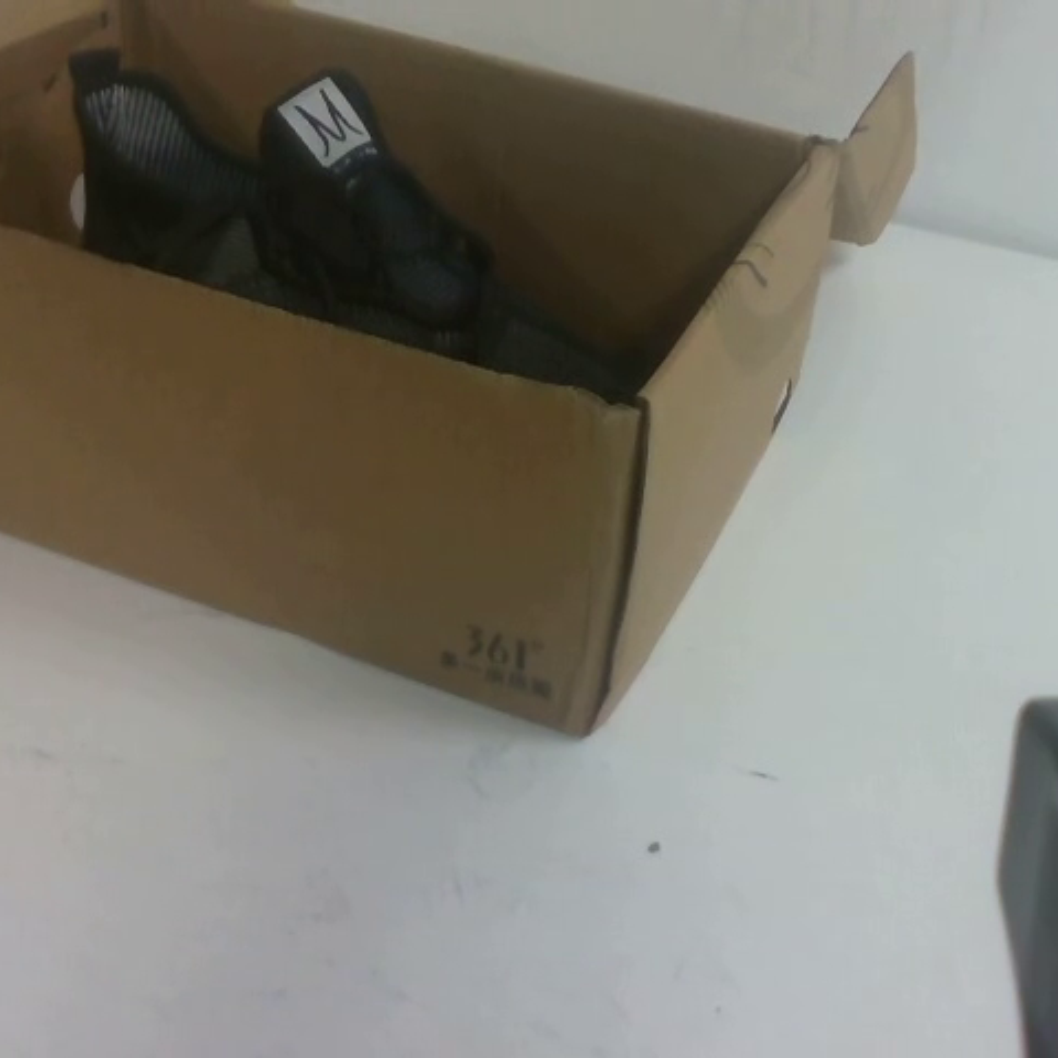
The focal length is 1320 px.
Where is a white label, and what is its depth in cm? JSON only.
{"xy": [318, 115], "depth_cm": 48.8}
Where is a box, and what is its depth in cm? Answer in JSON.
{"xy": [494, 538], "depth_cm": 36.3}
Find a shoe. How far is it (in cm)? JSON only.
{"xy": [322, 230], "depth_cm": 48.8}
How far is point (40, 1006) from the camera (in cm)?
31.7
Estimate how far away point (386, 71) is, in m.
0.53
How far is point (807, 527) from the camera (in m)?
0.51
